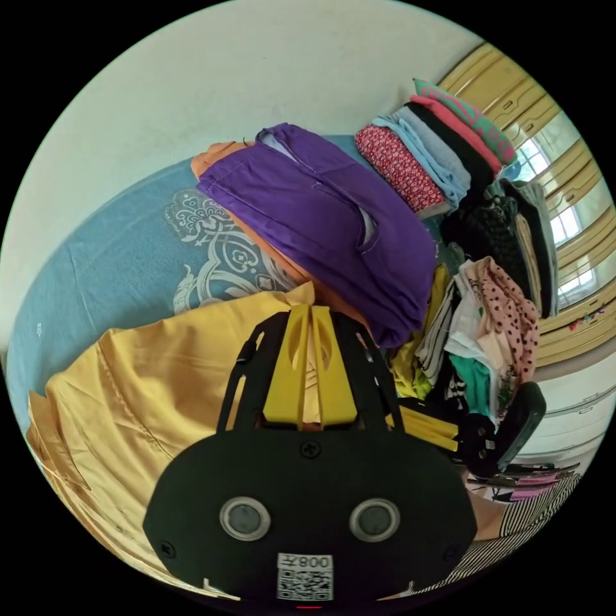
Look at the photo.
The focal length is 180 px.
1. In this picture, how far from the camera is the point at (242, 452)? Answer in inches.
2
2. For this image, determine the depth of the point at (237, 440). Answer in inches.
2
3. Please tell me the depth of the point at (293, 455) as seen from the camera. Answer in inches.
2
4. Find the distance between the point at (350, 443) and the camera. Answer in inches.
2
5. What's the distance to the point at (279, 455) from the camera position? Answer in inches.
2
